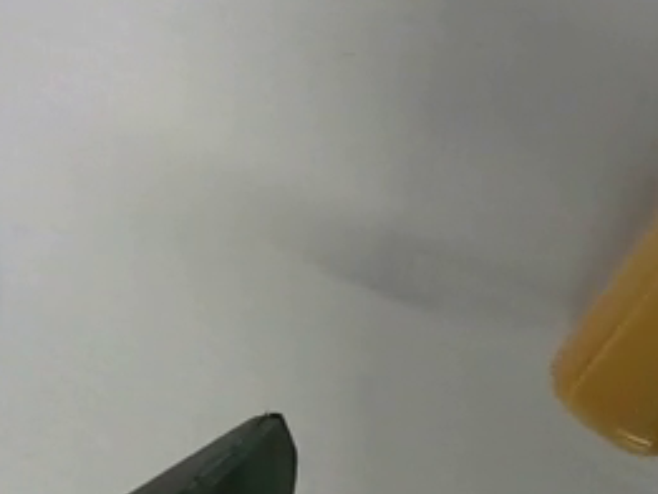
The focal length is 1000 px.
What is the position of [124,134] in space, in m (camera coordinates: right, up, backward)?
(-0.036, 0.020, -0.191)

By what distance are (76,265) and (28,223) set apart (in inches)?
0.52

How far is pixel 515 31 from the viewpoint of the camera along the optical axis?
0.144m

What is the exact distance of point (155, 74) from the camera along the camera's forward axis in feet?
0.599

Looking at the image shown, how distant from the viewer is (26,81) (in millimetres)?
200

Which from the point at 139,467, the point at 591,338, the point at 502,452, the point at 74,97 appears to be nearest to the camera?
the point at 591,338

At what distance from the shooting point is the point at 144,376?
21.1cm

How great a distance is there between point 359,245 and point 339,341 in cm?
2.0

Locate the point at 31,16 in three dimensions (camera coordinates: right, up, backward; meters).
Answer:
(-0.052, 0.041, -0.193)

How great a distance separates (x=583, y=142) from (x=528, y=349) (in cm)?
3.7

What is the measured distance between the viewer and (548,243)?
152 millimetres

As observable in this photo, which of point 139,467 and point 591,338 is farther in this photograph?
point 139,467

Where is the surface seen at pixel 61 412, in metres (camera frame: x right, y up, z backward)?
(-0.057, -0.036, -0.229)

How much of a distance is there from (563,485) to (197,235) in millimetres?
80

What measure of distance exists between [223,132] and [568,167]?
63 mm

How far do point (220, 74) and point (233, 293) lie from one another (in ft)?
0.133

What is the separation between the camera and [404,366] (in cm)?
17.5

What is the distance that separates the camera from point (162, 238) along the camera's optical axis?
0.195 metres

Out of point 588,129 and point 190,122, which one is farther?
point 190,122

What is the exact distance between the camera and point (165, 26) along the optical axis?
178mm

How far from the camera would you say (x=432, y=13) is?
0.150 m

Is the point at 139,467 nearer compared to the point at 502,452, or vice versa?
the point at 502,452

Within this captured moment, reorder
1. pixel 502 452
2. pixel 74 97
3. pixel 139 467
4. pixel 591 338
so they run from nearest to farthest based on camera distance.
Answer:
pixel 591 338 < pixel 502 452 < pixel 74 97 < pixel 139 467
